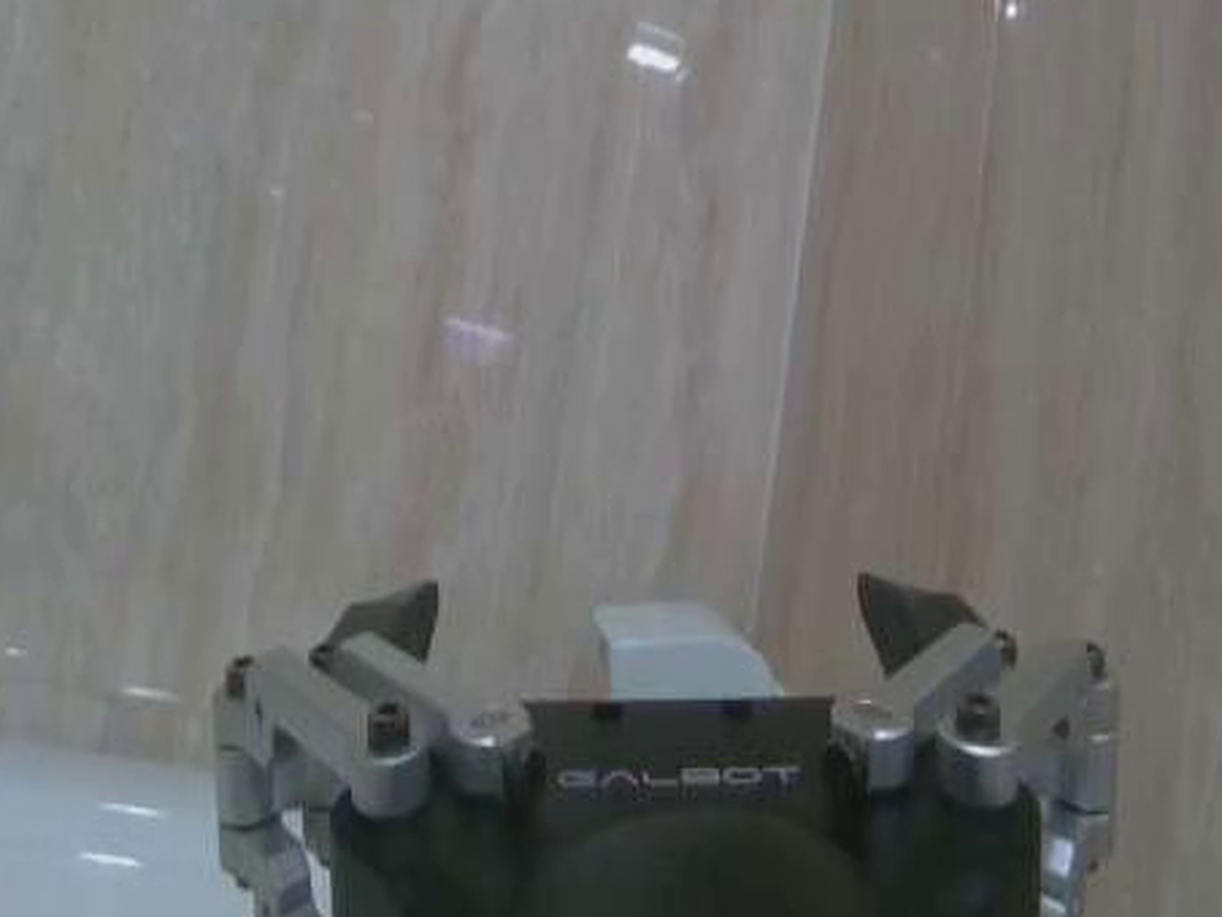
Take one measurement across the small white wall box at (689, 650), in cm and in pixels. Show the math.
True span ≈ 9.7 cm
Edges: (604, 650), (755, 650)
Span in the image = 755 - 604 = 151 px
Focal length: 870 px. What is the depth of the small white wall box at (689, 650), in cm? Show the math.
Depth = focal length · true span / span in the image = 870 · 9.7 / 151 = 55.9 cm
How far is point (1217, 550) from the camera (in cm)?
30.5
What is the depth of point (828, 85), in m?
0.728
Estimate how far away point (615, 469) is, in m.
0.671
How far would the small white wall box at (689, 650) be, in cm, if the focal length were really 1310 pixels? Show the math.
Depth = focal length · true span / span in the image = 1310 · 9.7 / 151 = 84.2 cm
